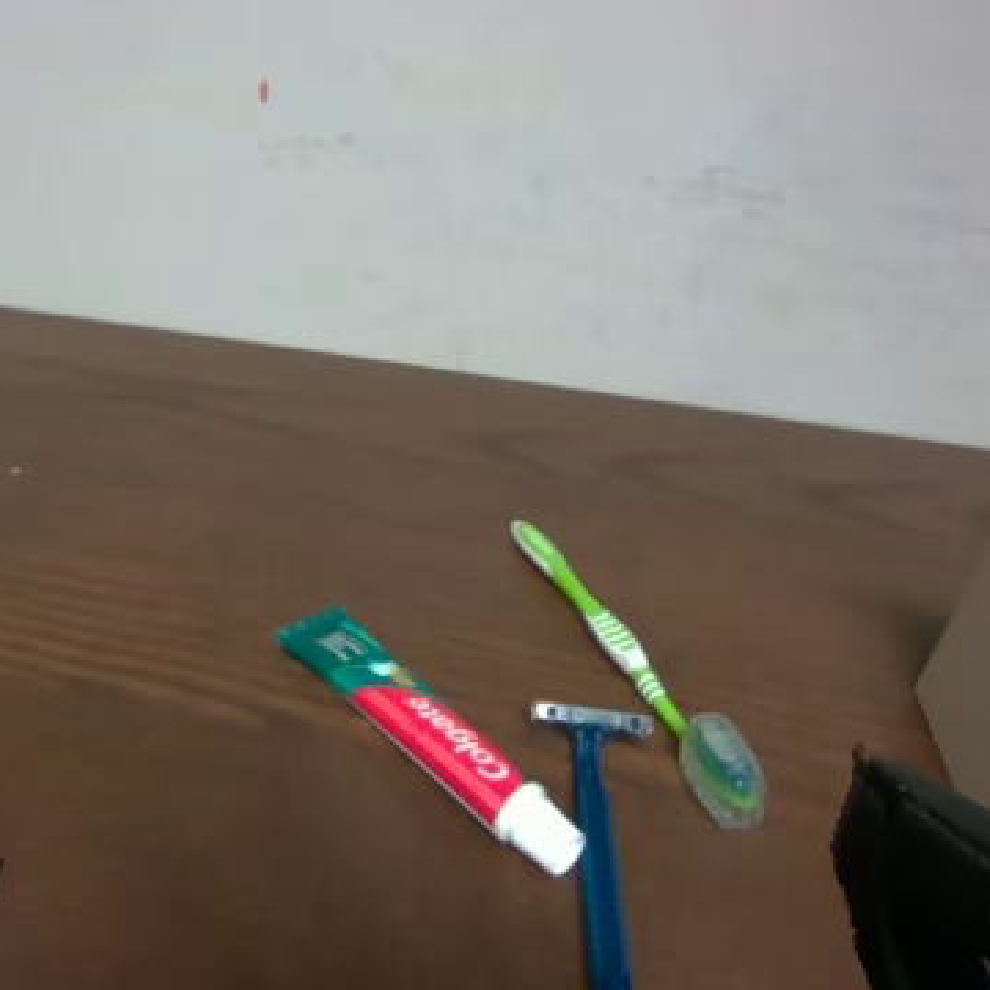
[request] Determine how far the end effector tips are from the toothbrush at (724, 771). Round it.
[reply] About 25 cm.
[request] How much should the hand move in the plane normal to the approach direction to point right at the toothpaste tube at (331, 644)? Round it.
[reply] 3 cm left, then 13 cm down.
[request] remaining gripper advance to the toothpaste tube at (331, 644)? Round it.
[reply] About 22 cm.
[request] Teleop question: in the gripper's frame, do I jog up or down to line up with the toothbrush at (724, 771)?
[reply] Down.
